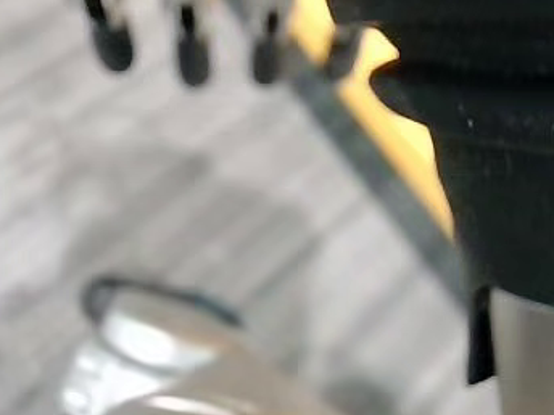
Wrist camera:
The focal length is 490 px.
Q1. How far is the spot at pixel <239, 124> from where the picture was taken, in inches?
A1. 24.8

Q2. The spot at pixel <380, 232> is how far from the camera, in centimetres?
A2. 67.2

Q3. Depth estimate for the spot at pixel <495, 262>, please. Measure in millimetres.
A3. 95

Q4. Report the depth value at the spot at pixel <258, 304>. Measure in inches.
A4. 23.5

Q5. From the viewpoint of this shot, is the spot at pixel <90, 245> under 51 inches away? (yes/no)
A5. Yes.

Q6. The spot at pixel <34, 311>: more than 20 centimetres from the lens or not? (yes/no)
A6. Yes.

